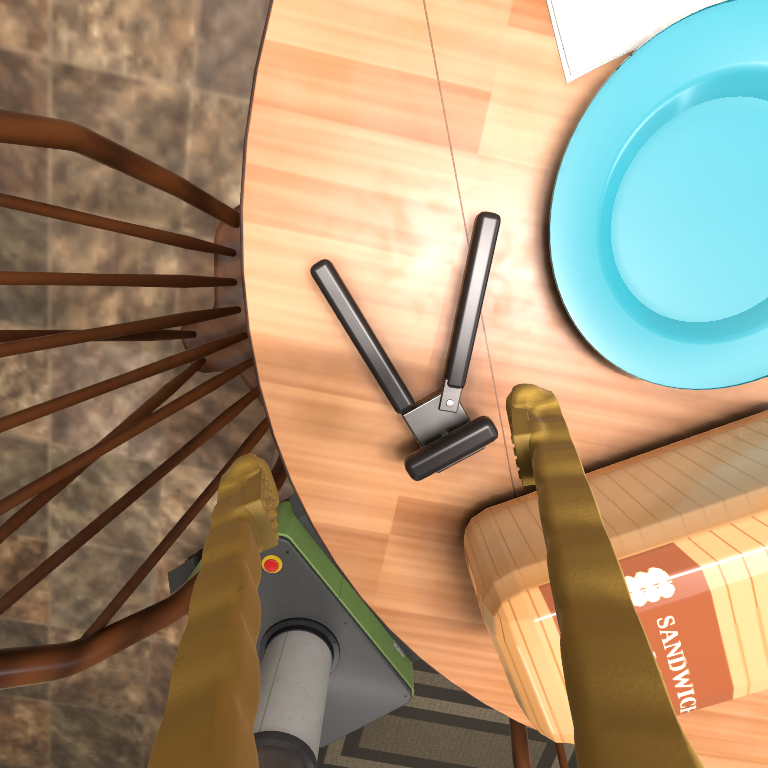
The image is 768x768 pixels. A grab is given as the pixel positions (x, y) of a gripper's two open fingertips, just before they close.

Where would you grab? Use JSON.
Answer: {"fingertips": [[395, 460], [499, 418]]}

